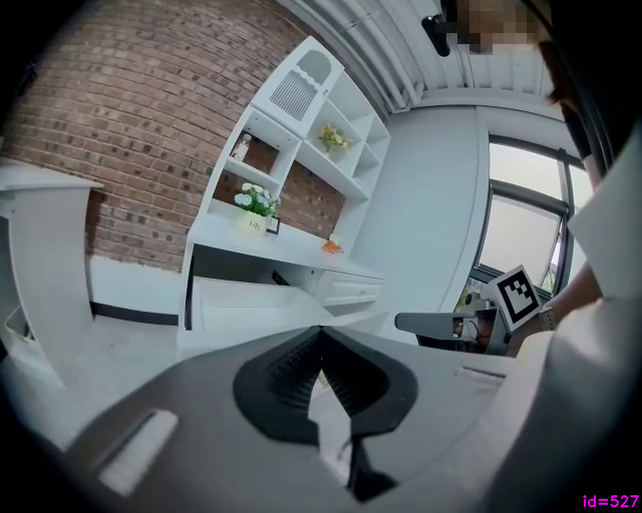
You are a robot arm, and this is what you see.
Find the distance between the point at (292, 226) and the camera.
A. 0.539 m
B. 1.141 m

B

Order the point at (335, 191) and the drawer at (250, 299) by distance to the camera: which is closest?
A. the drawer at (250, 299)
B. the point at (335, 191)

A

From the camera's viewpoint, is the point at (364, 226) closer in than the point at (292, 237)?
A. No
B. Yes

A

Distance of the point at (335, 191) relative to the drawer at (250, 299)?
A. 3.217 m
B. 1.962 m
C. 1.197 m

C

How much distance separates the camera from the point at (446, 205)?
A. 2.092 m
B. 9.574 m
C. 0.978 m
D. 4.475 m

C

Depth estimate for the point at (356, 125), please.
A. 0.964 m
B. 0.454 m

A

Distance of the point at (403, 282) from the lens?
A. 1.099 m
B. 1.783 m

A

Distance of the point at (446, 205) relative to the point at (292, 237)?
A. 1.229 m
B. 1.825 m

A

